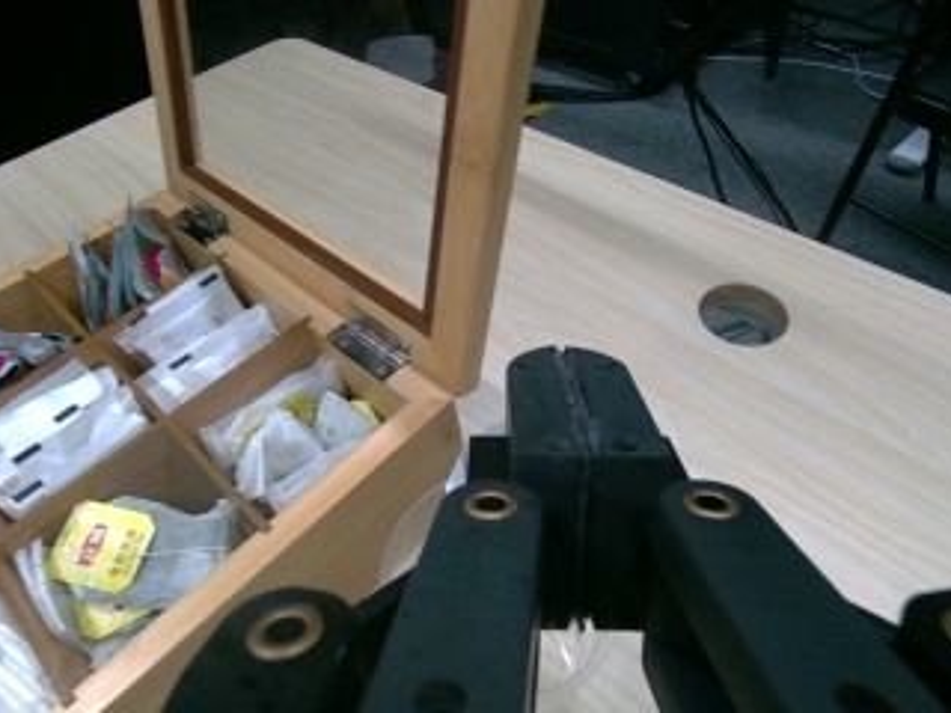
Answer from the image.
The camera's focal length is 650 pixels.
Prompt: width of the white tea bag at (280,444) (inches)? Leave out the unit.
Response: 0.7

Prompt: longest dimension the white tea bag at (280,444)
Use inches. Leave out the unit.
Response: 1.3

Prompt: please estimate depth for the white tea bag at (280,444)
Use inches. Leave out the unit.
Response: 9.7

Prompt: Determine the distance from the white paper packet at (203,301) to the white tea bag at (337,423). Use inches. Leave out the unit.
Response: 3.8

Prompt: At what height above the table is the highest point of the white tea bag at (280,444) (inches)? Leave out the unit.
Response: 3.0

